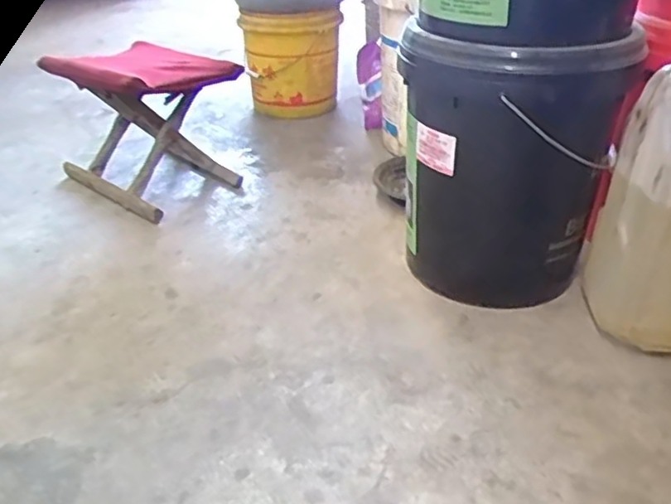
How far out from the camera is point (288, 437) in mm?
710

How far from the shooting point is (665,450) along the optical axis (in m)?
0.689

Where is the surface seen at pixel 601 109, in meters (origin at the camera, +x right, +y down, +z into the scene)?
(0.332, -0.179, 0.772)

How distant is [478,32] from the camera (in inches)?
28.23

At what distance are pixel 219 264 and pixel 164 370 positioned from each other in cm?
25.8

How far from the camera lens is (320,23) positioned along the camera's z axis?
1541 millimetres

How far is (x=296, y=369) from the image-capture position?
0.807m

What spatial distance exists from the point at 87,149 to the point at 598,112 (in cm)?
128.0

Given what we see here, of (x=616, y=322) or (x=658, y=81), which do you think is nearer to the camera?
(x=658, y=81)

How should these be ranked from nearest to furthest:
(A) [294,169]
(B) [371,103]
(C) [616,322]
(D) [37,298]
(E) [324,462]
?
(E) [324,462] → (C) [616,322] → (D) [37,298] → (A) [294,169] → (B) [371,103]

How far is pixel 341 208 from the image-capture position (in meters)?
1.194

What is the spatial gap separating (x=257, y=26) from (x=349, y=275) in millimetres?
823

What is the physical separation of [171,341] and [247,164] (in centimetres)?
59.2

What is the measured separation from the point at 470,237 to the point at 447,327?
0.130 metres

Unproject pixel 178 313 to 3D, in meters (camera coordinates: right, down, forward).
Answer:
(-0.233, 0.092, 0.917)

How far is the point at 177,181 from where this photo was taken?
1310mm

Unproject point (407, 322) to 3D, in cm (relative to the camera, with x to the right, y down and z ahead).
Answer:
(10.5, 10.2, 89.0)

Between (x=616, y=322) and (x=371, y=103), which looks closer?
(x=616, y=322)

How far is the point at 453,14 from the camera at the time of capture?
73.6 centimetres

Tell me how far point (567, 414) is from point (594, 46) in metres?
0.431

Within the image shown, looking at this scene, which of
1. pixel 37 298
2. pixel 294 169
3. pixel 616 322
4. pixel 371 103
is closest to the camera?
pixel 616 322

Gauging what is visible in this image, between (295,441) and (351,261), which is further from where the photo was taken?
(351,261)

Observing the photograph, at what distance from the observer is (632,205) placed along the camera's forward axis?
74.4 centimetres
